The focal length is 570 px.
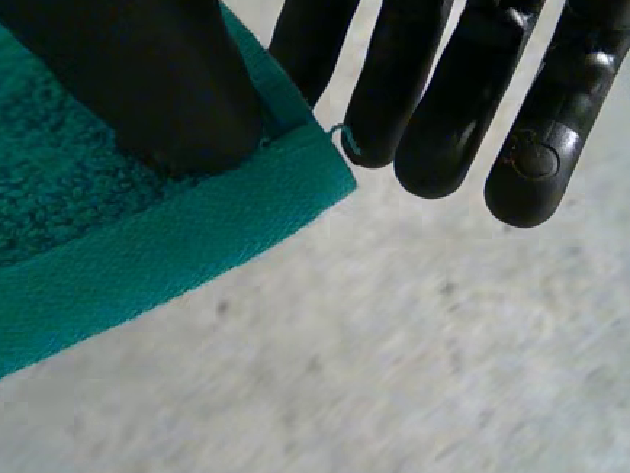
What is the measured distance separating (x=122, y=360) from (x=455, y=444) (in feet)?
1.179

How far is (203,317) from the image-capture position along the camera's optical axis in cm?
53.3

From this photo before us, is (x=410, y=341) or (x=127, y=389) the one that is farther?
(x=410, y=341)

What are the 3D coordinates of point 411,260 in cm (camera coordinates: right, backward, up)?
(10.9, -64.1, -2.7)

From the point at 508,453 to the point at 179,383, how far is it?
1.264 feet

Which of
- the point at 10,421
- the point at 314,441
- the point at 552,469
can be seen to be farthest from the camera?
the point at 552,469

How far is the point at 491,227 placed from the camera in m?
0.701

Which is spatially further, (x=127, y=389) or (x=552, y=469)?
(x=552, y=469)

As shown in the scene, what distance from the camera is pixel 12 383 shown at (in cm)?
46.3

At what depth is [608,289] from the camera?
775 millimetres

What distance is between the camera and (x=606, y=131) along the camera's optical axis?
2.745 feet

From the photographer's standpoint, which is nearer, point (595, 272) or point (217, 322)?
point (217, 322)

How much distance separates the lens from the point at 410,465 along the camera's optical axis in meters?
0.595

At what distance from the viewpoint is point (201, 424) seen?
516 millimetres

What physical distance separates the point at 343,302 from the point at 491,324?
7.84 inches

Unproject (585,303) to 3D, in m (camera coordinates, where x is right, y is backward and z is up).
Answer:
(0.363, -0.750, -0.091)

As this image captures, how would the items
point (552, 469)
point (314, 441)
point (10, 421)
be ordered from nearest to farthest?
point (10, 421) → point (314, 441) → point (552, 469)

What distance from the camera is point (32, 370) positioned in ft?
1.542

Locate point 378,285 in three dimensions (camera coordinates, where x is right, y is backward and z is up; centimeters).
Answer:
(6.9, -61.7, -5.2)

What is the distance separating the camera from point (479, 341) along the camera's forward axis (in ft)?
2.172

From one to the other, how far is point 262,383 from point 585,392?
1.435 feet

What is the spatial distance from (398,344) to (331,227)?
5.71 inches

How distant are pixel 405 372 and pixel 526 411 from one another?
17.6cm
